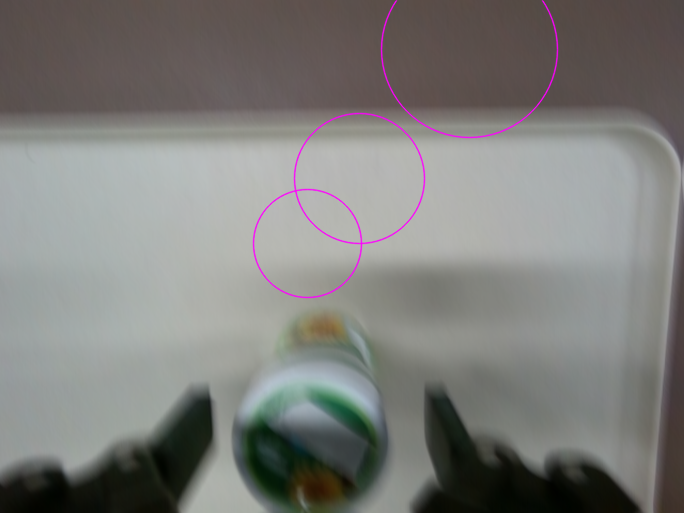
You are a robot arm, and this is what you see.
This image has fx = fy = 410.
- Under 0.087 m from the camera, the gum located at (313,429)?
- No
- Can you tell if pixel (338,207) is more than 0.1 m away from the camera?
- Yes
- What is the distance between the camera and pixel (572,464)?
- 0.092 m
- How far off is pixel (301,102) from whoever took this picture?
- 0.211 m
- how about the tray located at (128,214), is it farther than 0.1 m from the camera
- Yes
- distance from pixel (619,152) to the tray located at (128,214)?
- 0.258 m
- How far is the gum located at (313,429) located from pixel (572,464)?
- 0.077 m
